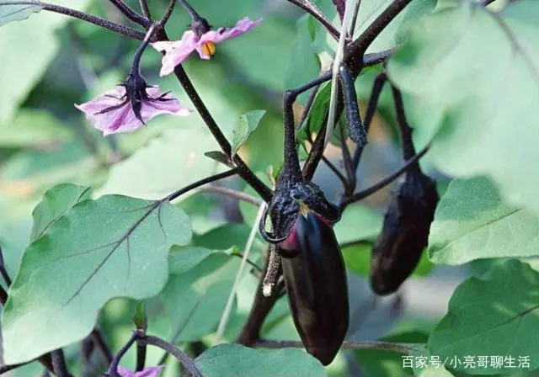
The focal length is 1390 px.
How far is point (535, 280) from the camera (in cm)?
72.2
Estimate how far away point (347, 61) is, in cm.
62.5
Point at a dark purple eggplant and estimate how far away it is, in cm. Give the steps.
Position in the image: (317, 288)
Endpoints: (310, 212), (325, 363)
Span in pixels = sqrt((325 - 310)^2 + (363 - 212)^2) = 152 px
Actual span: about 6.8 cm
Depth = focal length * actual span / span in pixels = 1390 * 6.8 / 152 = 62.2 cm
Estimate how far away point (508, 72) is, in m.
0.528
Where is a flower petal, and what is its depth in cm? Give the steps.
Position in the image: (126, 110)
Endpoints: (75, 106), (188, 108)
Span in pixels = sqrt((188 - 75)^2 + (108 - 106)^2) = 113 px
Actual span: about 5.3 cm
Depth = focal length * actual span / span in pixels = 1390 * 5.3 / 113 = 65.2 cm
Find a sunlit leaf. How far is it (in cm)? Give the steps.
Position in the image: (246, 128)
Endpoints: (232, 154), (258, 110)
Span in pixels = sqrt((258 - 232)^2 + (154 - 110)^2) = 51 px
Actual span: about 2.3 cm
Depth = focal length * actual span / span in pixels = 1390 * 2.3 / 51 = 62.7 cm
